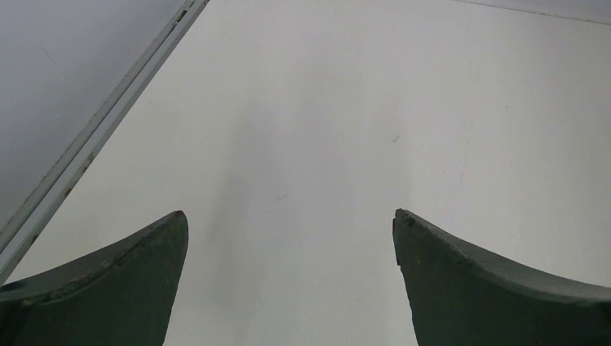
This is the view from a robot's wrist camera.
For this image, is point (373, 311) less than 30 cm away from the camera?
yes

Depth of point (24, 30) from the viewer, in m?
0.277 m, roughly.

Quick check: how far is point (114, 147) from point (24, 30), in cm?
~11.5 cm

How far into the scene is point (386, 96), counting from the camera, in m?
Somewhere near 0.349 m.

